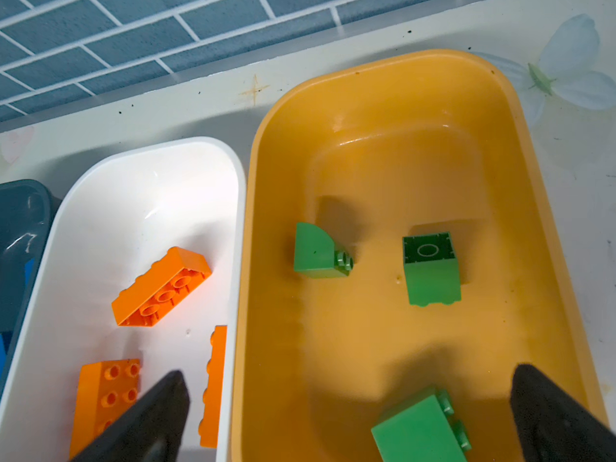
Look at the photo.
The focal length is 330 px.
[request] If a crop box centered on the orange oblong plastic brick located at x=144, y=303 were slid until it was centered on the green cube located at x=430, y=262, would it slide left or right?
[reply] Right
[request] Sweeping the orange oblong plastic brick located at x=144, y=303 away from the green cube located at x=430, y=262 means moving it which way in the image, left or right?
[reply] Left
